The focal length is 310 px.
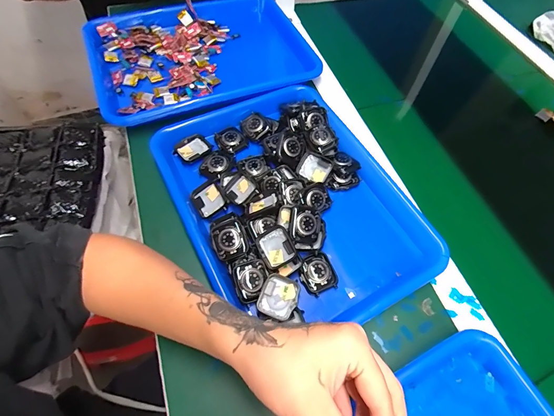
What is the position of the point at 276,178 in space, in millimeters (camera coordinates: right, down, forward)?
(1, -36, 387)

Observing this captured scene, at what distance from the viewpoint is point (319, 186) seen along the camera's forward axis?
380 millimetres

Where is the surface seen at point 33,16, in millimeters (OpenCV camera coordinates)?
(-737, -583, 988)

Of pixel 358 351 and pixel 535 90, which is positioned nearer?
pixel 358 351

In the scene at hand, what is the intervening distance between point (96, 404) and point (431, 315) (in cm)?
45.2

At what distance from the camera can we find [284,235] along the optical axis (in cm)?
35.0

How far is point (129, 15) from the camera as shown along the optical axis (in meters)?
0.54

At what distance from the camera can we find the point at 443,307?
0.34 metres

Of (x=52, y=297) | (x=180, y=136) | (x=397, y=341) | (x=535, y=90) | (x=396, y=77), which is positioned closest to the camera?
(x=52, y=297)

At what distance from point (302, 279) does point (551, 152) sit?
146.5 cm

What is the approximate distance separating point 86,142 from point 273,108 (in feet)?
1.15

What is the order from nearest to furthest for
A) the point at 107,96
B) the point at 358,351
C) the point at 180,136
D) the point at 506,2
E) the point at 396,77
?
1. the point at 358,351
2. the point at 180,136
3. the point at 107,96
4. the point at 506,2
5. the point at 396,77

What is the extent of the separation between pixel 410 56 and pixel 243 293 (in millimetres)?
812

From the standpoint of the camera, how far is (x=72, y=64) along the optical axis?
1147 millimetres

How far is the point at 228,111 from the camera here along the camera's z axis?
0.45m

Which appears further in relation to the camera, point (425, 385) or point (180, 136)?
point (180, 136)

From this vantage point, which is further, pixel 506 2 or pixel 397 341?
pixel 506 2

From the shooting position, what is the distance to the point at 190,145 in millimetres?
432

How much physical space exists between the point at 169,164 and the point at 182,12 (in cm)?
31.0

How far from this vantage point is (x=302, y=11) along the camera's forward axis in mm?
668

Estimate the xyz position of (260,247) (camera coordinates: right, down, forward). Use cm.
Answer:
(-1.8, 4.5, 35.1)

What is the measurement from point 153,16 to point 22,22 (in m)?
0.78

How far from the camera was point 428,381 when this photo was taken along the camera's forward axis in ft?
0.97
